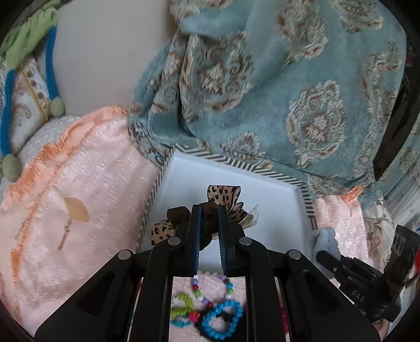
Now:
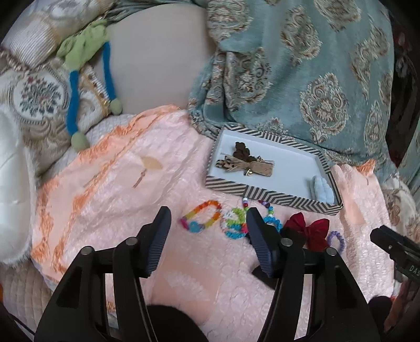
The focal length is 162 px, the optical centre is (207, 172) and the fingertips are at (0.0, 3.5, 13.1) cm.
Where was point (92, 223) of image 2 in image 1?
[30, 298]
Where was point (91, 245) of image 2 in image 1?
out of view
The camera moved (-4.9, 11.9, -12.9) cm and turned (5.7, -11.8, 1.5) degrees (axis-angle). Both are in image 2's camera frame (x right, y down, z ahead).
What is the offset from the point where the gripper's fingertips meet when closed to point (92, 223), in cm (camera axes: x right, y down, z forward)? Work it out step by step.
In image 1: (30, 298)
Lens distortion: too large to triangulate
Depth by eye ~ 22.9 cm
Right of the camera ~ -21.1 cm
Down from the camera ~ 9.3 cm
From the fingertips = (right, down, depth) - fingertips = (-21.1, 9.3, 22.9) - (0.0, 3.5, 13.1) = (-21.1, 5.8, 9.8) cm
Between the fingers? no
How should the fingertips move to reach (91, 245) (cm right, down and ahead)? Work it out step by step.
In image 1: out of view, so can't triangulate
Depth by eye ~ 19.5 cm
Right of the camera ~ -19.1 cm
Down from the camera ~ 11.9 cm
From the fingertips = (right, down, depth) - fingertips = (-19.1, 11.9, 19.5) - (0.0, 3.5, 13.1) = (-19.1, 8.4, 6.4) cm
Between the fingers? no
